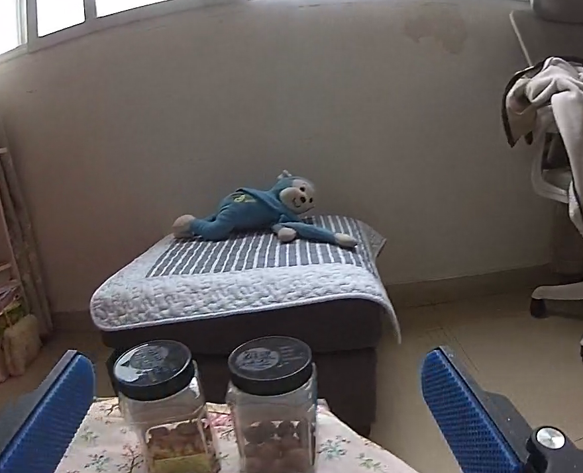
Is the spot at pixel (148,146) out past 55 cm from the camera?
yes
Where along the depth axis is the spot at pixel (170,49), counting from the camera in cm?
~113.5 cm
Which one is less deep in the scene, the spot at pixel (299,276) or the spot at pixel (530,370)?
the spot at pixel (299,276)
Estimate the distance from the camera to the spot at pixel (207,125). Use cm.
~120.2 cm
distance from camera to the spot at pixel (423,344) in cm?
~113.7 cm
Give me the depth of the spot at pixel (222,446). Use cm.
~49.0 cm
